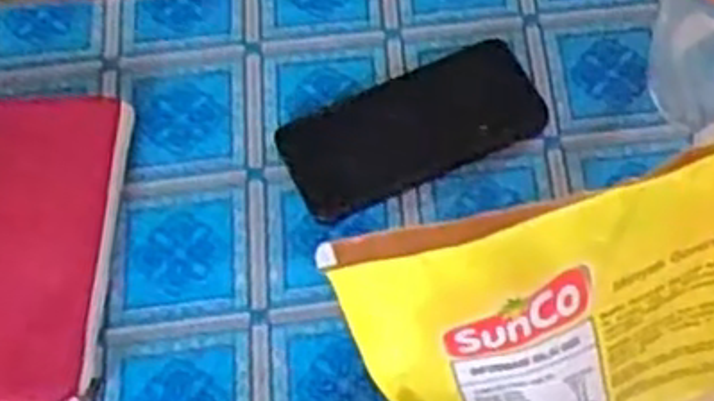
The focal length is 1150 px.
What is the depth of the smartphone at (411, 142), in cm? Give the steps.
Edge pixels: (292, 180), (531, 80)
Physical span across the view ~ 16.8 cm
Span in the image = sqrt((531 - 292)**2 + (180 - 80)**2) = 259 px
Depth = focal length * physical span / span in the image = 1150 * 16.8 / 259 = 74.6 cm
